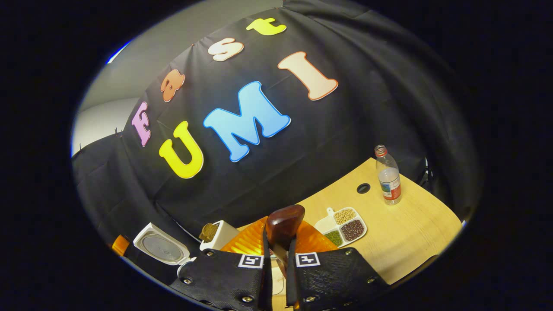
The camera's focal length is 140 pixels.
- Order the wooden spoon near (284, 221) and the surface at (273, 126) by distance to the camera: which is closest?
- The wooden spoon near (284, 221), it seems.
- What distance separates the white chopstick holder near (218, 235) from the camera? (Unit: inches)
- Its depth is about 18.0in.
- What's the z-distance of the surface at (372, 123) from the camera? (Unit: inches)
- 21.2in.
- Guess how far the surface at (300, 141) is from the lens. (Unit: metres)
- The camera is 0.611m from the surface at (300, 141).
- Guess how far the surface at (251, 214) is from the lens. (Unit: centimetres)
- I'd say 73.8cm.
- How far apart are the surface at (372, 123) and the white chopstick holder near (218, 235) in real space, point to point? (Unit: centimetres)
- They're about 90.4cm apart.
